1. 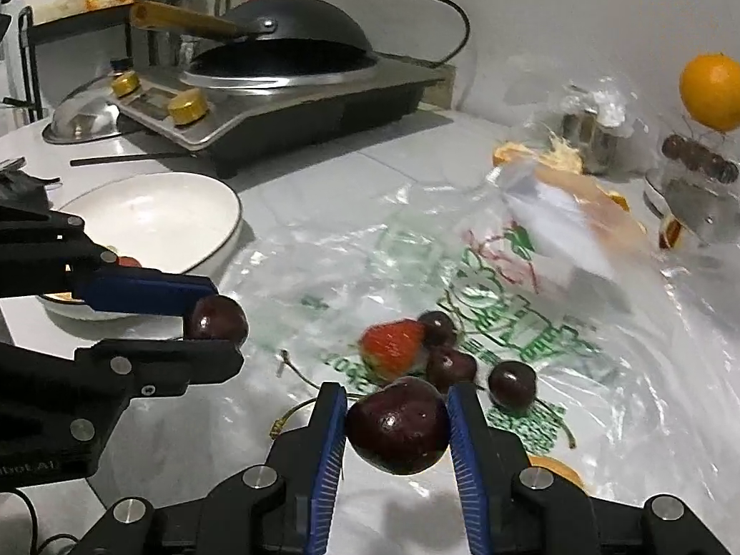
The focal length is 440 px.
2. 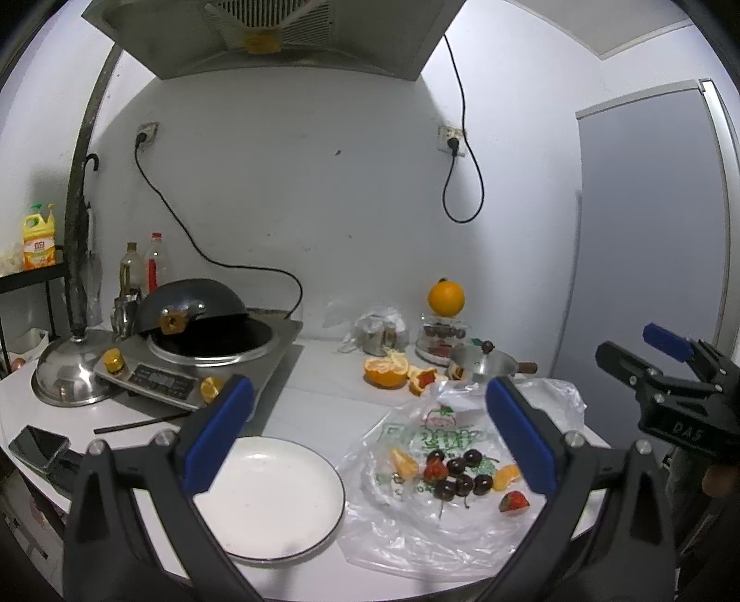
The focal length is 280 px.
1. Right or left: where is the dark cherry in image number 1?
Right.
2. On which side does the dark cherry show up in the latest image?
Right.
